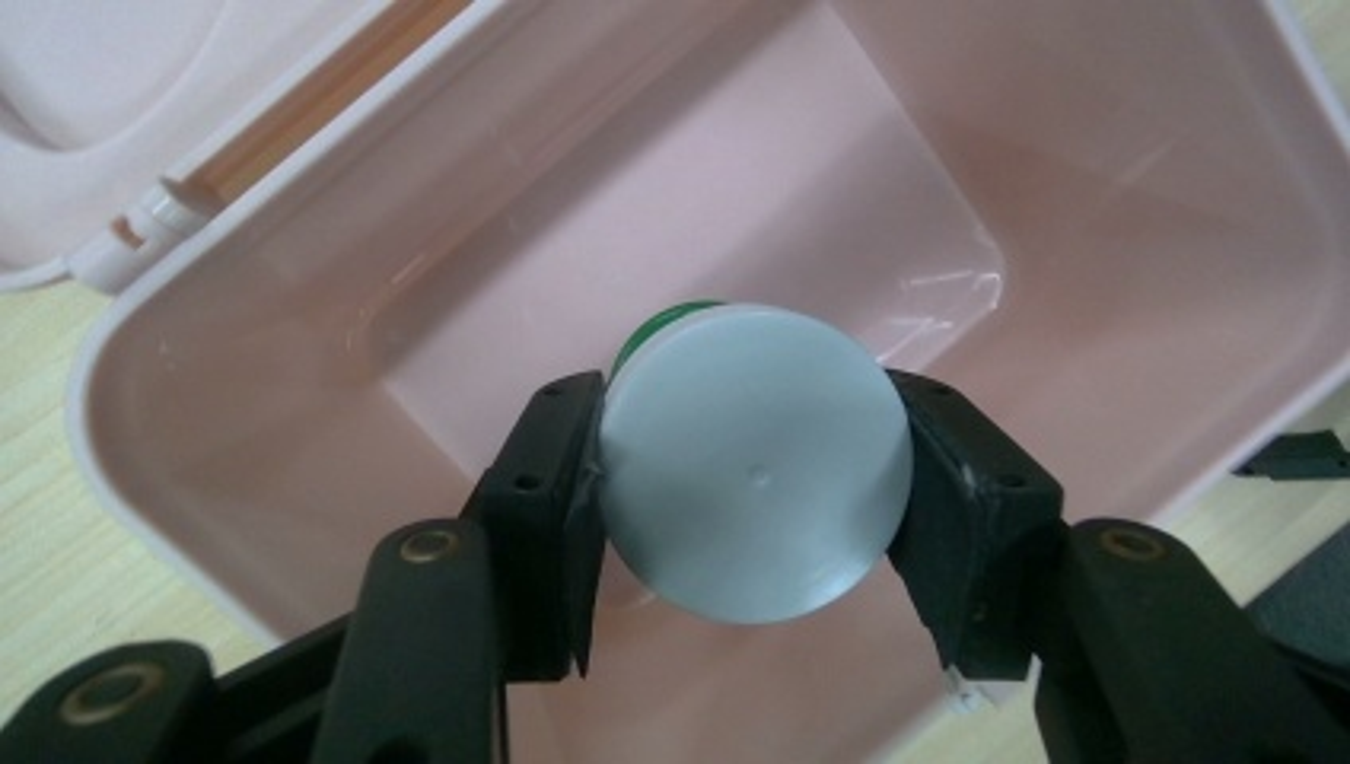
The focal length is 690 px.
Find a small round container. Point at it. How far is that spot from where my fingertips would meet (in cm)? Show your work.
Where the fingertips would meet: pixel (737, 421), depth ≈ 11.2 cm
Small round container: pixel (756, 453), depth ≈ 9.0 cm
Ahead = object depth - fingertip depth = 9.0 - 11.2 = -2.2 cm
Right of the fingertips ≈ 0.0 cm
Down from the fingertips ≈ 0.3 cm
Straight-line distance = √(ahead² + right² + down²) = √((-2.2)² + 0.0² + 0.3²) = 2.2 cm
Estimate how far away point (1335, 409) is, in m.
0.270
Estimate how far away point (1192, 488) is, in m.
0.140
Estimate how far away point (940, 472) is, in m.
0.083
